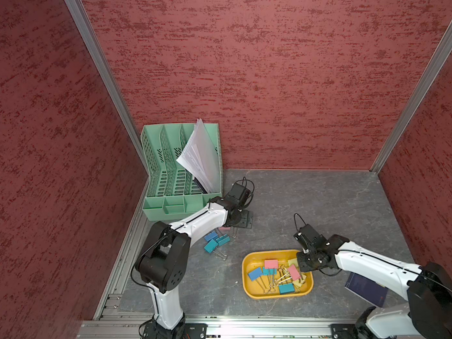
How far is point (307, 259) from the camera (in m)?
0.752
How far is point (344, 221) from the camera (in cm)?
104.4
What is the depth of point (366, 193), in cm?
114.8
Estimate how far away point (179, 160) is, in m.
0.898
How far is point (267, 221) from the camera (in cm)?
103.8
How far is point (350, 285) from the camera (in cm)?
85.7
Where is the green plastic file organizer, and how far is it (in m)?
(172, 187), 1.134 m
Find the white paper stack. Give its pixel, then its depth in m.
(200, 153), 0.950 m
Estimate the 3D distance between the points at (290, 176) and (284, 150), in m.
0.142
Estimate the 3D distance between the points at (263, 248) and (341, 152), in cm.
63.7
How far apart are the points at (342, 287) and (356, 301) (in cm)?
5.9
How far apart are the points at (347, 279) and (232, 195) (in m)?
0.538
